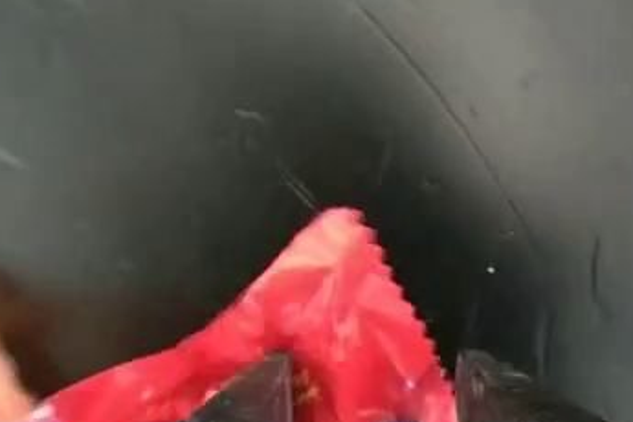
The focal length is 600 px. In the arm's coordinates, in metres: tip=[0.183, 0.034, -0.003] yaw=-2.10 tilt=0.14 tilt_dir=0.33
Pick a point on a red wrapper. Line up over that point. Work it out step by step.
Red wrapper: at (351, 382)
Going straight down, the gripper lands at: (377, 378)
Error right in the image ≈ -0.004 m
Error up in the image ≈ 0.003 m
Image right, in the arm's axes = (cos(yaw), sin(yaw)) = (cos(-2.10), sin(-2.10)) = (-0.505, -0.863)
Image up, in the arm's axes = (-sin(yaw), cos(yaw)) = (0.863, -0.505)
Move = error right × image right + error up × image up = -0.004 × (-0.505, -0.863) + 0.003 × (0.863, -0.505) = (0.005, 0.002) m
Goal = tip + move = (0.183, 0.034) + (0.005, 0.002) = (0.188, 0.036) m
Length of the move = √(0.005² + 0.002²) = 0.005 m
Lined up already (within 0.02 m)? 0.005 < 0.02, so yes
